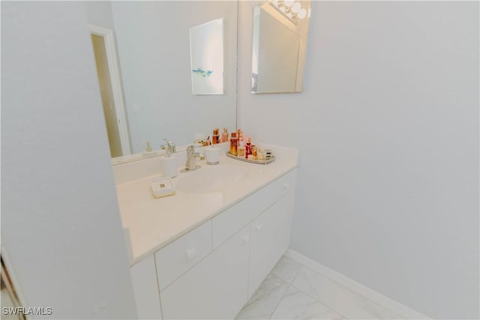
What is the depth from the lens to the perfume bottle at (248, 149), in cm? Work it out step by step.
Opposite edges: (248, 137), (248, 158)
Physical size parallel to the image plane ~ 15.1 cm
Size in pixels = 158 - 137 = 21 px
Focal length ~ 190 px
Distance from the camera = focal length * physical size / size in pixels = 190 * 15.1 / 21 = 136.6 cm
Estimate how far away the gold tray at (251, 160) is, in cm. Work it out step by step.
Opposite edges: (227, 156), (275, 159)
Physical size parallel to the image plane ~ 33.4 cm
Size in pixels = sqrt((275 - 227)**2 + (159 - 156)**2) = 48 px
Distance from the camera = focal length * physical size / size in pixels = 190 * 33.4 / 48 = 132.2 cm
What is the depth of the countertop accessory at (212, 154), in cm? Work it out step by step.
Opposite edges: (211, 147), (211, 164)
Physical size parallel to the image plane ~ 11.7 cm
Size in pixels = 164 - 147 = 17 px
Distance from the camera = focal length * physical size / size in pixels = 190 * 11.7 / 17 = 130.8 cm
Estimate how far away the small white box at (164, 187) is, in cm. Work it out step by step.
Opposite edges: (150, 189), (174, 185)
Physical size parallel to the image plane ~ 10.8 cm
Size in pixels = sqrt((174 - 150)**2 + (189 - 185)**2) = 24 px
Distance from the camera = focal length * physical size / size in pixels = 190 * 10.8 / 24 = 85.5 cm
